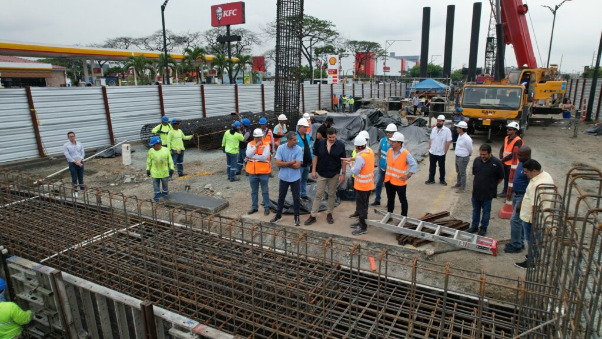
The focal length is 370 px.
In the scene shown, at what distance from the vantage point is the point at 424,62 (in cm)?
5131

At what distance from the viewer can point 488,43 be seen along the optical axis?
4931 centimetres

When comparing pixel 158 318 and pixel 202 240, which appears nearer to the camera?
pixel 158 318

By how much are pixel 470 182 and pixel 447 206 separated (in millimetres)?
2296

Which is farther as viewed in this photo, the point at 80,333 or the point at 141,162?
the point at 141,162

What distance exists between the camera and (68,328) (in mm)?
4633

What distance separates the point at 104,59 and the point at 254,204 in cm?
3749

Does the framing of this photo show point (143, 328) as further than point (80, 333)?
No

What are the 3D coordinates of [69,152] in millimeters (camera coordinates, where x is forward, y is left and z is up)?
(8602, 5328, 386)

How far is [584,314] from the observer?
8.52ft

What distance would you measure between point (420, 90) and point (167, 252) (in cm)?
3113

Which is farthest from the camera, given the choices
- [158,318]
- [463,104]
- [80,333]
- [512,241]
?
[463,104]

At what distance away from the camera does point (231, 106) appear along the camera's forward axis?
1956 centimetres

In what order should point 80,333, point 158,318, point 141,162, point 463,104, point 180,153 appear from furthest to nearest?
point 463,104 → point 141,162 → point 180,153 → point 80,333 → point 158,318

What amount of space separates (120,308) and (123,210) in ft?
4.14

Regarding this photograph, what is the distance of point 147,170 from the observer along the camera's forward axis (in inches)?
313

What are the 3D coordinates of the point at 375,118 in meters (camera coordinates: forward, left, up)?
(17.38, -3.49, 2.39)

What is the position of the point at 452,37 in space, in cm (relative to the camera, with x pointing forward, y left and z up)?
(5162, -2092, 1824)

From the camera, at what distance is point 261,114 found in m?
17.7

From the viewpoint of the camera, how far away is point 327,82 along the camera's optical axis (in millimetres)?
33438

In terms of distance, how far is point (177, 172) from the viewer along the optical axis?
36.7 ft

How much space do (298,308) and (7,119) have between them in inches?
505

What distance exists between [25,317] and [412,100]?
27238 millimetres
